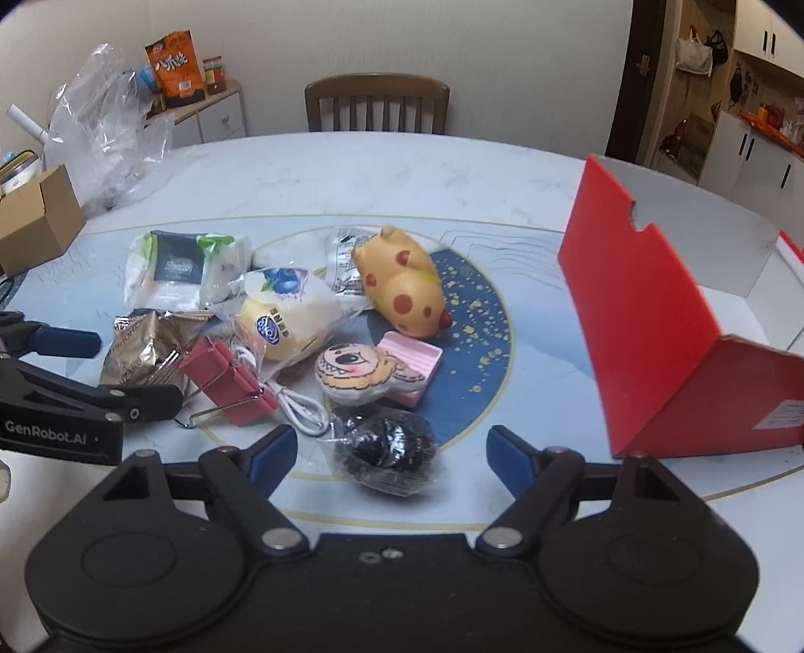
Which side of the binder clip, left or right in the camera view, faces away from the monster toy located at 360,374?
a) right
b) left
b) left

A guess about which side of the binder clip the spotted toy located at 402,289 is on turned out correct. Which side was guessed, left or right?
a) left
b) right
b) right

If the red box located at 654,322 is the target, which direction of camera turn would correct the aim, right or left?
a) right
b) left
a) right

